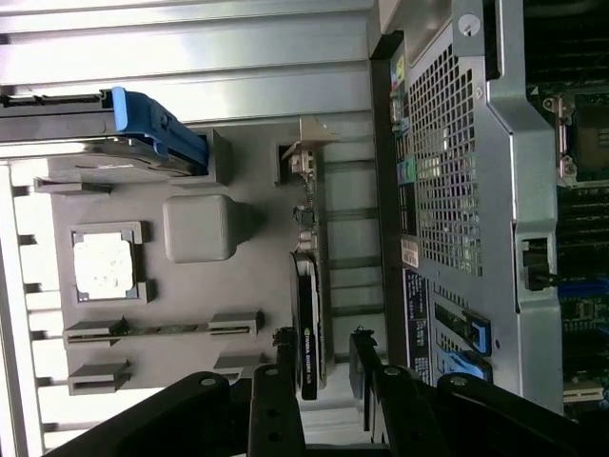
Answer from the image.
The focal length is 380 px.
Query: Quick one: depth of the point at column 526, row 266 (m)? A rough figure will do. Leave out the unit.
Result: 0.14
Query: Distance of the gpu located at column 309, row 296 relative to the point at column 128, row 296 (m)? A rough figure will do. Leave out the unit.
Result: 0.15
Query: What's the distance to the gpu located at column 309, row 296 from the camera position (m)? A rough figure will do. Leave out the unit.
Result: 0.23
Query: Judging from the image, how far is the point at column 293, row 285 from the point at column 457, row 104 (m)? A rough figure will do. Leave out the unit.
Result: 0.14
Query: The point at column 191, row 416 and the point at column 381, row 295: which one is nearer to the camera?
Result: point at column 191, row 416
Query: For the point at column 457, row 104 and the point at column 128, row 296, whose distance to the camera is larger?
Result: point at column 128, row 296
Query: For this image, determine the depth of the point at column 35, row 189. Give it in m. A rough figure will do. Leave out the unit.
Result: 0.26
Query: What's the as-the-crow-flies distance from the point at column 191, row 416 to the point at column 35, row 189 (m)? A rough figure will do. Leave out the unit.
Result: 0.24
